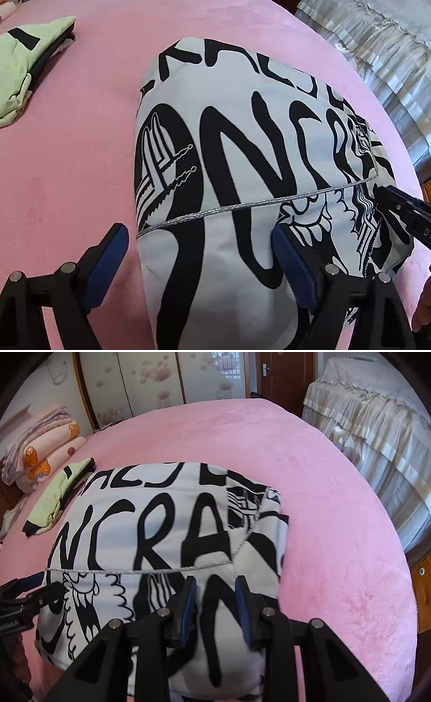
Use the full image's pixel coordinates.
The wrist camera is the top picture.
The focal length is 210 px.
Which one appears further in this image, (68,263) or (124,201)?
(124,201)

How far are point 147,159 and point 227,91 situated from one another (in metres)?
0.074

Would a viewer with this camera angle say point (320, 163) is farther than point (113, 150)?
No

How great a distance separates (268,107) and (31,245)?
0.724 feet

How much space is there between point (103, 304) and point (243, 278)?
0.103 meters

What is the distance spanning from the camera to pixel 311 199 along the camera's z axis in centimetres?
12.6

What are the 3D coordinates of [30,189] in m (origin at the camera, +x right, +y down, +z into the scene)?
(-0.167, 0.015, 0.131)

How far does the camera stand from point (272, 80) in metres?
0.167

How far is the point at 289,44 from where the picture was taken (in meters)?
0.415

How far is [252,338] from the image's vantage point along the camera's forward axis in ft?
0.259

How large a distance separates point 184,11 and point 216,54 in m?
0.418

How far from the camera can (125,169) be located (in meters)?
0.167

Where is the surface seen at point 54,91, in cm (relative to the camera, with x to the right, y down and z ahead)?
(-20.6, -10.9, 19.2)

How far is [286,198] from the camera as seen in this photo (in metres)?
0.116

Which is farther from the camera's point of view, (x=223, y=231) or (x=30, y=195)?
(x=30, y=195)

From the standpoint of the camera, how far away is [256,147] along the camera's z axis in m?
0.124

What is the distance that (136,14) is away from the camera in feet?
1.186
